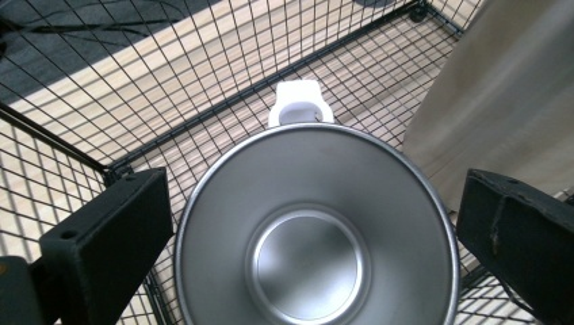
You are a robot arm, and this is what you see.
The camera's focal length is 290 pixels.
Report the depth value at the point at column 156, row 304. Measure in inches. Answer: From the viewpoint of this photo, the point at column 156, row 304 is 7.4 in away.
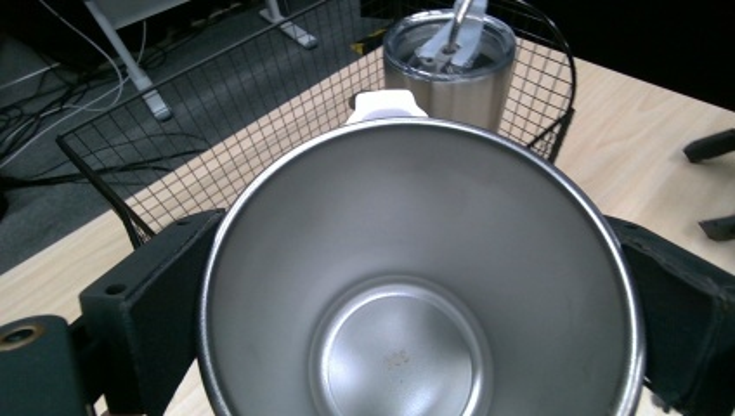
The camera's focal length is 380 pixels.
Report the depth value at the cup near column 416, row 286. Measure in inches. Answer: From the viewpoint of this photo, the cup near column 416, row 286 is 4.3 in away.
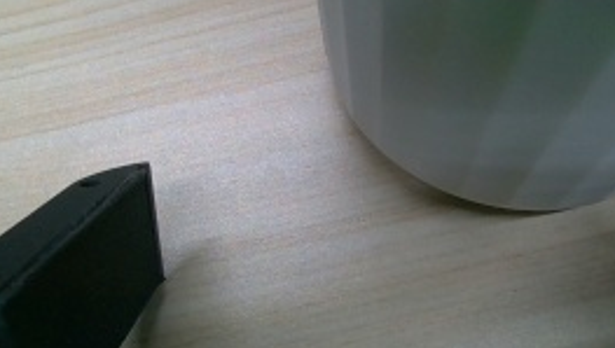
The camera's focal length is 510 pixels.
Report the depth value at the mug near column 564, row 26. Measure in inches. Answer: From the viewpoint of this photo, the mug near column 564, row 26 is 2.0 in away.
